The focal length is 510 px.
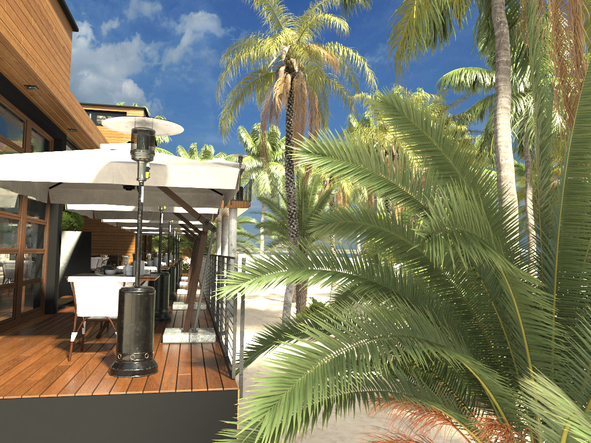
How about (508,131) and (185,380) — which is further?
(508,131)

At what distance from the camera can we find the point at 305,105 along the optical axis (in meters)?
18.9

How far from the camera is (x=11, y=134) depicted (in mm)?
6480

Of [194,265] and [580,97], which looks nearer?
[580,97]

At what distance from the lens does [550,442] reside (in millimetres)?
3440

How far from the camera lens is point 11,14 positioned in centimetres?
489

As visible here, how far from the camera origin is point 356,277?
411cm

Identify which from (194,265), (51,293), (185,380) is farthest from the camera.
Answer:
(194,265)

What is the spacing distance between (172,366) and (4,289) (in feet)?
10.3

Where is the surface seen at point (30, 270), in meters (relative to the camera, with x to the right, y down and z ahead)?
(-3.85, 0.85, 7.43)

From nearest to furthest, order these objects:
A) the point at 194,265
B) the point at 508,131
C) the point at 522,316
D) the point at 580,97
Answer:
the point at 580,97 → the point at 522,316 → the point at 194,265 → the point at 508,131

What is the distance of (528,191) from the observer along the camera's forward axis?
26237 mm

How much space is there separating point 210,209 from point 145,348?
4274 millimetres

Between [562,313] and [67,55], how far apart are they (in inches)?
324

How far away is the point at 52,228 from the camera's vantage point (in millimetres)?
8280

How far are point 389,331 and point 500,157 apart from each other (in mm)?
8863

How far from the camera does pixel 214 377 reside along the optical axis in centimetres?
422

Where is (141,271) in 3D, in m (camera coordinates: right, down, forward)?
(-1.77, 0.69, 5.88)

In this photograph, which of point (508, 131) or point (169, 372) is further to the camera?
point (508, 131)

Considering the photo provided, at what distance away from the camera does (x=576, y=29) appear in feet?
17.5

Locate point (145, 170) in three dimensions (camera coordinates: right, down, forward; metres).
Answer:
(-1.31, -0.36, 4.49)

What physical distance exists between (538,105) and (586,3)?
5.92 metres

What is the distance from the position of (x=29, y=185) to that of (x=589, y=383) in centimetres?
608
